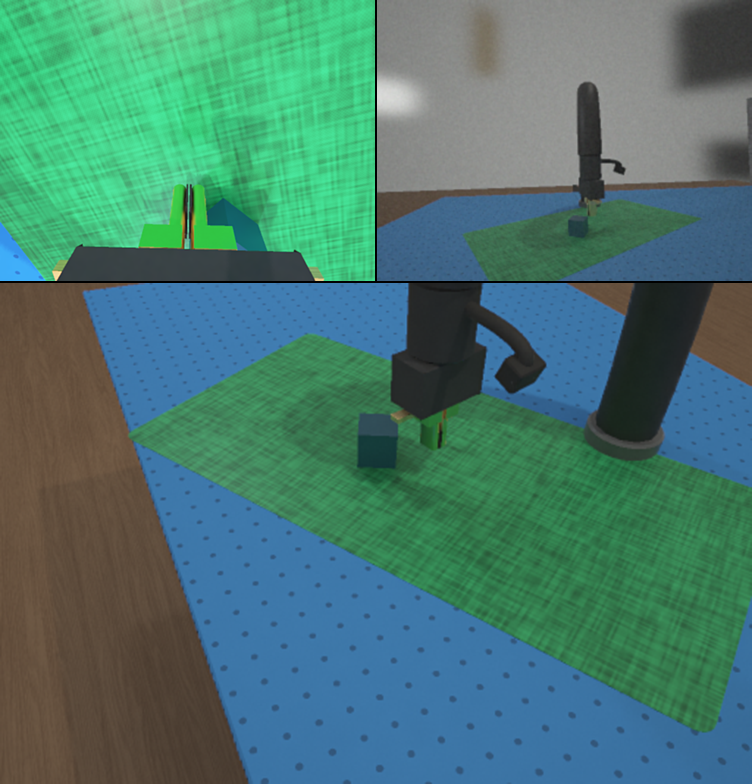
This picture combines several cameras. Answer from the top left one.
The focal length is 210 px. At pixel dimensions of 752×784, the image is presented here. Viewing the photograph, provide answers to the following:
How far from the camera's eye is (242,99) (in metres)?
0.150

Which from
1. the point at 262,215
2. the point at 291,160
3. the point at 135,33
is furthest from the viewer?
the point at 262,215

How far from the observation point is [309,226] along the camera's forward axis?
0.621ft

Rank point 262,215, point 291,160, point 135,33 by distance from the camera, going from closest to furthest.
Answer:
point 135,33 < point 291,160 < point 262,215

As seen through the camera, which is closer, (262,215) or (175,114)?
(175,114)

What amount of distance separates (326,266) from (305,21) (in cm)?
21.8

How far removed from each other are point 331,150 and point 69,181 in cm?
21.2

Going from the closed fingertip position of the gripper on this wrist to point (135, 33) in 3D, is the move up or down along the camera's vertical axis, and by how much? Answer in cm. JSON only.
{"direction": "up", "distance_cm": 10.7}

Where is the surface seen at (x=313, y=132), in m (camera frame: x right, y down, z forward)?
(0.092, -0.006, 0.157)

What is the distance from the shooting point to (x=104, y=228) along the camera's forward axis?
20.1 cm

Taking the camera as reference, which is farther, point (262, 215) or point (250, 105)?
point (262, 215)

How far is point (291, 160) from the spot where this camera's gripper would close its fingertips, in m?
0.087

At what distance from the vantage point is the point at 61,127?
0.164 metres

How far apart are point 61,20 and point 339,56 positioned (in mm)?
179

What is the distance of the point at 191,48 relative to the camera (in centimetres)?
13.9

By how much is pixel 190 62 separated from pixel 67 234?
195mm

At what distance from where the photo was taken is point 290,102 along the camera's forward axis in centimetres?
15.0

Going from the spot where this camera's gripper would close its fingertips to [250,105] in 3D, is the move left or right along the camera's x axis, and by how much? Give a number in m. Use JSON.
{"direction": "right", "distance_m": 0.044}

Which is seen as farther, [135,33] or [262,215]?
[262,215]

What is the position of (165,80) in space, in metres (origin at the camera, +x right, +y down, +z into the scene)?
(-0.015, -0.041, 0.148)

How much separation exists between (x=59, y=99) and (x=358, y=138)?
8.67 inches

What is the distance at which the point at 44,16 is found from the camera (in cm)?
13.6

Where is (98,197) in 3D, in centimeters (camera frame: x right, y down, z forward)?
(-7.8, 5.0, 18.7)

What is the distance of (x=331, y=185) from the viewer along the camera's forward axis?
173 millimetres

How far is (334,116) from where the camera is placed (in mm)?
152

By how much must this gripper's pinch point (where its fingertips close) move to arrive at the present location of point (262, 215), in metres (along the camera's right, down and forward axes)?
(0.065, 0.028, 0.048)
